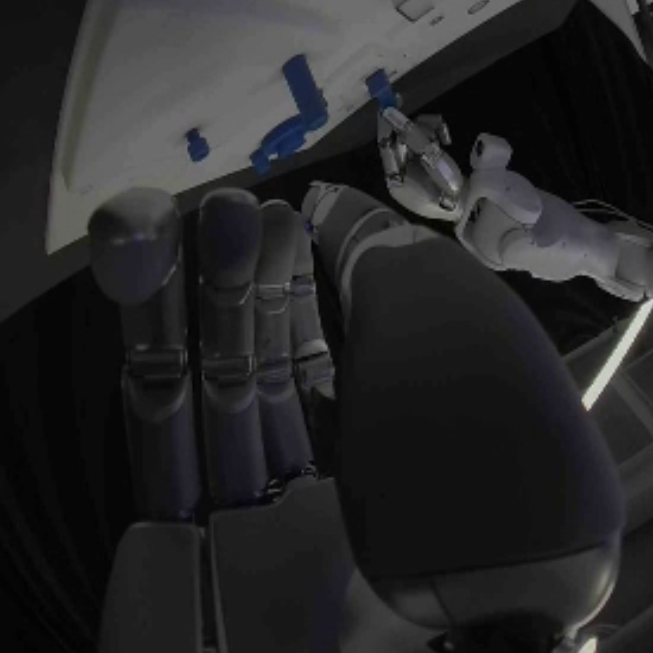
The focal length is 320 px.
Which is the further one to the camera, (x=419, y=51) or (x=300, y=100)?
(x=419, y=51)

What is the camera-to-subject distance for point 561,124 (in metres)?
0.958

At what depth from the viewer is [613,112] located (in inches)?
34.79

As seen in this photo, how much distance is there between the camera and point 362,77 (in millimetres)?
275

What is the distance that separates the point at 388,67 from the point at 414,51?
0.111 ft

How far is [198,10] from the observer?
3.53 inches

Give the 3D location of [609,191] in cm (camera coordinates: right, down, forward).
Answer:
(120.2, -44.3, 96.3)

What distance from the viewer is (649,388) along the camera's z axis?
1614mm

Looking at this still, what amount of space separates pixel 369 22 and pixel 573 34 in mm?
1464

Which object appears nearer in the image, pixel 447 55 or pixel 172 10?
pixel 172 10

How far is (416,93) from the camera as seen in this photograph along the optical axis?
515mm

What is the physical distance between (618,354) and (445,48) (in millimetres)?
1928

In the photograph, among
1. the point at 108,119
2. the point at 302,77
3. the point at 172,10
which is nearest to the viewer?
the point at 172,10

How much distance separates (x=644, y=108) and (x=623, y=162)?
0.273 metres

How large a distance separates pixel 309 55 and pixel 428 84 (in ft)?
1.385

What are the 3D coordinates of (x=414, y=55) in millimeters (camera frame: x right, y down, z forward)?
(93, -241, 293)

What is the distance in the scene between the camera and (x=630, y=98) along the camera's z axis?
83.9cm

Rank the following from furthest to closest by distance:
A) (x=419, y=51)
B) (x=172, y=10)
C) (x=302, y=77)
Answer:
(x=419, y=51) → (x=302, y=77) → (x=172, y=10)

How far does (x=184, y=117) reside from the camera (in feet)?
0.500

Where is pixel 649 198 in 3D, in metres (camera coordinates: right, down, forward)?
(1.432, -0.427, 0.898)

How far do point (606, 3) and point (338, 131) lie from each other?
63.35 inches

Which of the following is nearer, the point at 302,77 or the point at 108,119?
the point at 108,119

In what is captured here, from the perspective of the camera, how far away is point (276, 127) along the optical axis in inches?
11.58
